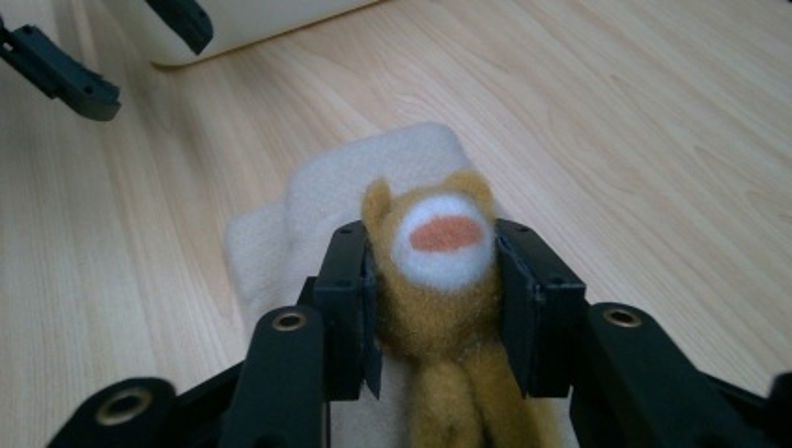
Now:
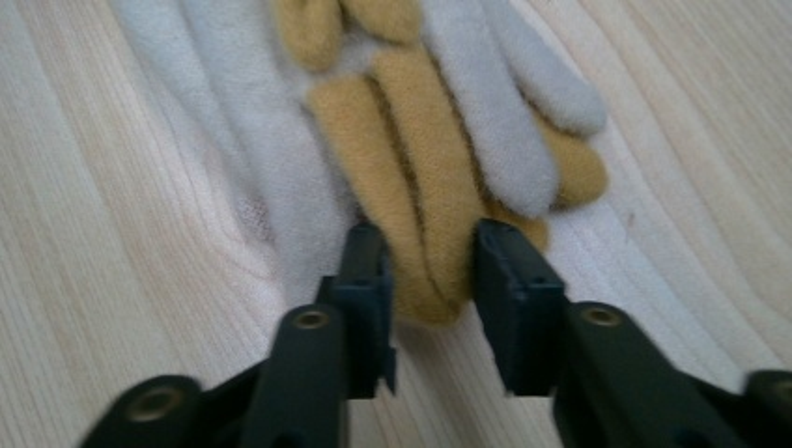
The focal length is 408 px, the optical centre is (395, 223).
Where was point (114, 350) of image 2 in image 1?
out of view
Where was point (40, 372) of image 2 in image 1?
out of view
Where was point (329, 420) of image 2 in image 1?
on the gripper
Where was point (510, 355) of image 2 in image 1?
on the gripper
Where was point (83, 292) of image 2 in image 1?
out of view
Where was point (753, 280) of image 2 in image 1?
out of view
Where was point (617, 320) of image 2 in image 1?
on the gripper
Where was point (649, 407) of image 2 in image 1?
on the gripper
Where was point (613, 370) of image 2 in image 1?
on the gripper
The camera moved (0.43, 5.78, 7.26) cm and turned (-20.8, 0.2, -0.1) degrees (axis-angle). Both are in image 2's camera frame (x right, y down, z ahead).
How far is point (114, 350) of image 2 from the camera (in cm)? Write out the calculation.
Match in image 1: out of view, so can't triangulate
Depth ~ 11.8 cm
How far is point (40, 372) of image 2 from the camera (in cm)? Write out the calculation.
Match in image 1: out of view, so can't triangulate
Depth ~ 11.7 cm
